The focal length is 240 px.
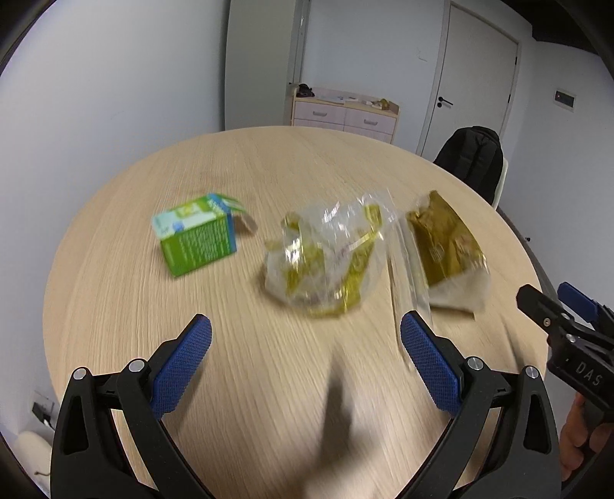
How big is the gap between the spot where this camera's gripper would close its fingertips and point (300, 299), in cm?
4.6

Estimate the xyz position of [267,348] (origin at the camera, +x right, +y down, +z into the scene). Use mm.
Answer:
(-27, 72, 164)

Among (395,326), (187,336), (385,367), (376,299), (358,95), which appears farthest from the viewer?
(358,95)

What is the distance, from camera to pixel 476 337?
174mm

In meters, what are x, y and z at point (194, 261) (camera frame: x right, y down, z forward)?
(-0.103, 0.009, 0.205)

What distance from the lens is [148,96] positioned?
0.61 meters

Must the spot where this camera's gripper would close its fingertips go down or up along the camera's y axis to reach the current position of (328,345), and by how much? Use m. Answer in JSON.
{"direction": "down", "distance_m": 0.036}

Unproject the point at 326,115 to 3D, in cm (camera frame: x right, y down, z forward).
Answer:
(16.4, -99.8, 151.9)

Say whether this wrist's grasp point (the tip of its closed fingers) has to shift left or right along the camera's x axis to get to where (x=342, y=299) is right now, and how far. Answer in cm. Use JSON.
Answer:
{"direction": "right", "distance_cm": 3.0}

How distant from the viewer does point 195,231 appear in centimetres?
19.1

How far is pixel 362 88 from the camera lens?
1716 mm

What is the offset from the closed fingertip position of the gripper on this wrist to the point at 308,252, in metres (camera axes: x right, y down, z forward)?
(0.003, -0.034, 0.032)

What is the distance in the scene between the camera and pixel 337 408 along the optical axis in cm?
13.3

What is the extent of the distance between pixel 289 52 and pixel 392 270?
1319 mm

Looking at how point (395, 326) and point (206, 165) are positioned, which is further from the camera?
point (206, 165)

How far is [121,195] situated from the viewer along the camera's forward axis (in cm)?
30.6

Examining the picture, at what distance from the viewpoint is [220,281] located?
0.674 ft

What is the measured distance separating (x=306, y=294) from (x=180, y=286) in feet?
0.39

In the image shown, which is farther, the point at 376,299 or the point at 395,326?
the point at 376,299

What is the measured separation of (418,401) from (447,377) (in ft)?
0.33

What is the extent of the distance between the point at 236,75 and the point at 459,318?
4.857 feet

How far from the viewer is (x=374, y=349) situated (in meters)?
0.17

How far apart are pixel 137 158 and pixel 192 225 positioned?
809 millimetres

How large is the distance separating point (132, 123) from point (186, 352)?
3.011ft

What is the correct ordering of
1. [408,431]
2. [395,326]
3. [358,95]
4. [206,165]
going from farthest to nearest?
[358,95]
[206,165]
[395,326]
[408,431]

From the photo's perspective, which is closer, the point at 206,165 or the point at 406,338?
the point at 406,338

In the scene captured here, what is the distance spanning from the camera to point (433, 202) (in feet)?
0.83
